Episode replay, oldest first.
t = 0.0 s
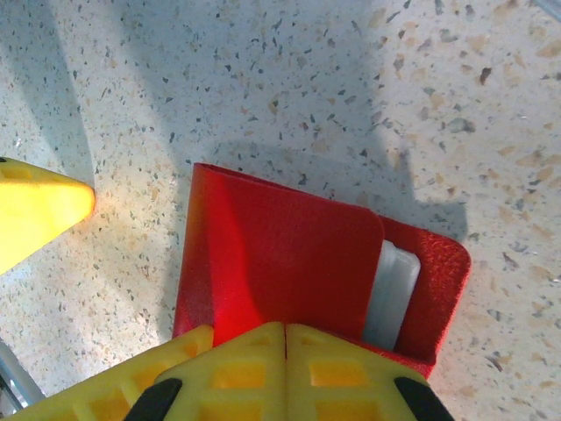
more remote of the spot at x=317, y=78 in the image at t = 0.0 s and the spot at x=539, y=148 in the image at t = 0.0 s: the spot at x=317, y=78 in the image at t = 0.0 s
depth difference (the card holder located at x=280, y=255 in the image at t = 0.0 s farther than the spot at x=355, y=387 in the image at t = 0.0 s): 38 mm
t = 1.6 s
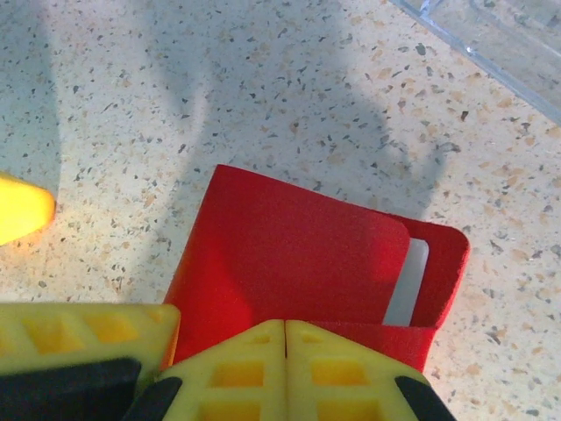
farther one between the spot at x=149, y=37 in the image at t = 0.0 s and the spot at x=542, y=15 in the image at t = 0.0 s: the spot at x=149, y=37 in the image at t = 0.0 s
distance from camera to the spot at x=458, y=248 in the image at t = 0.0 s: 83 mm
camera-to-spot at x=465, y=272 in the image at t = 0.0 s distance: 82 mm
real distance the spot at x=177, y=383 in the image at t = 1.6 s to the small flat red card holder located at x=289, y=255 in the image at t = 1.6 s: 53 mm
